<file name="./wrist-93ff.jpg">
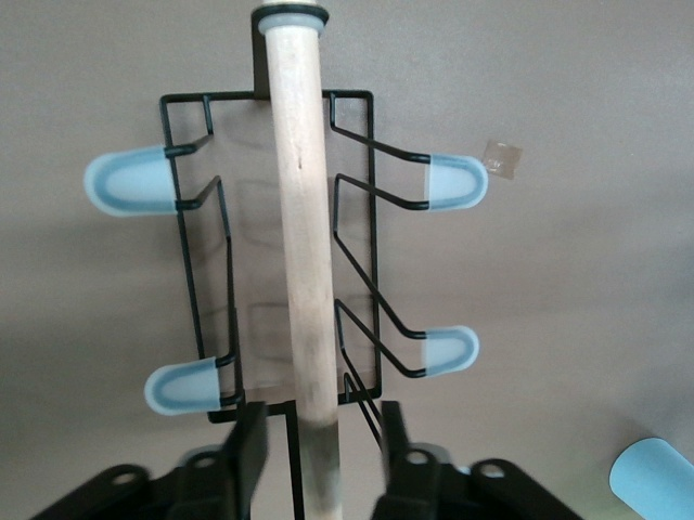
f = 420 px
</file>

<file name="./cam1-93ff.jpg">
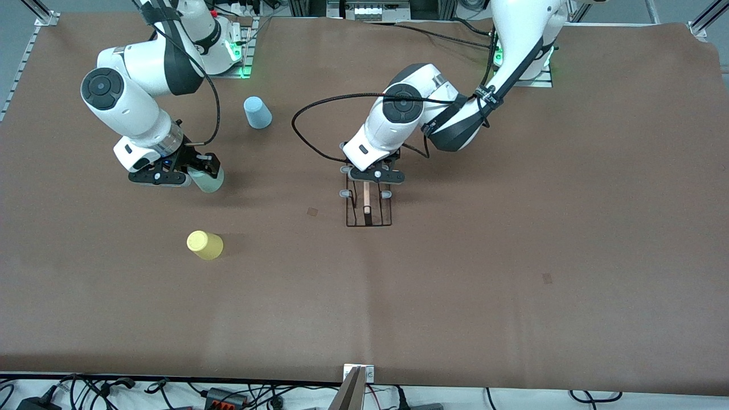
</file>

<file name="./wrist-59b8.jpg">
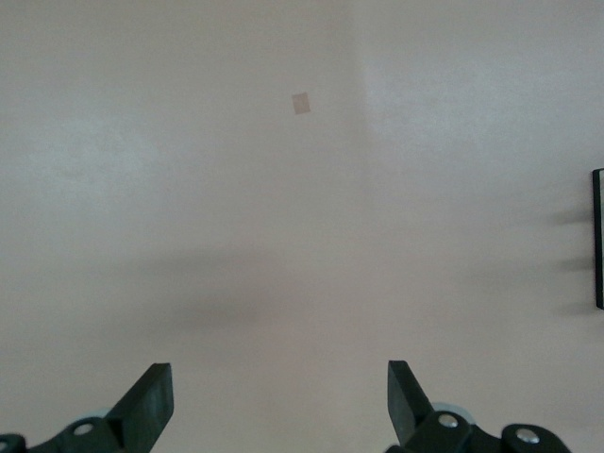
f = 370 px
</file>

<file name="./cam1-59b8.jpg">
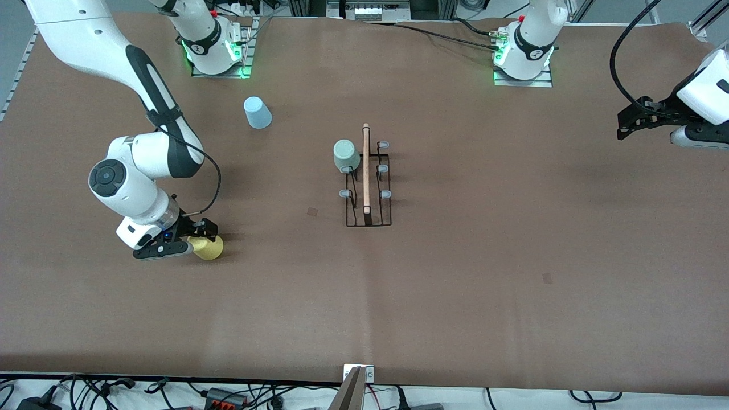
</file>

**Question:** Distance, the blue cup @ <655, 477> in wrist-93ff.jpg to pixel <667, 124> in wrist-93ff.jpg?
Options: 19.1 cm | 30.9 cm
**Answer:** 30.9 cm

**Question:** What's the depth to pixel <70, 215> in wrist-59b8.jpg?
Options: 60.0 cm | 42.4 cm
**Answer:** 60.0 cm

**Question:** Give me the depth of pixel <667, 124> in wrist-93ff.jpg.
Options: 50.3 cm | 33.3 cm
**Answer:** 33.3 cm

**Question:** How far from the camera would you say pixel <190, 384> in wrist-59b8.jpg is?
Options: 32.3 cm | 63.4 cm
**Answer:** 63.4 cm

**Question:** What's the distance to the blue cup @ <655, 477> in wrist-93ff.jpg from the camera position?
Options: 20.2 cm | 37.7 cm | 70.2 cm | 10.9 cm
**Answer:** 37.7 cm

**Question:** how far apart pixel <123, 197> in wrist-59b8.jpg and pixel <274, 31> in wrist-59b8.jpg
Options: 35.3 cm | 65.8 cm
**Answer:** 35.3 cm

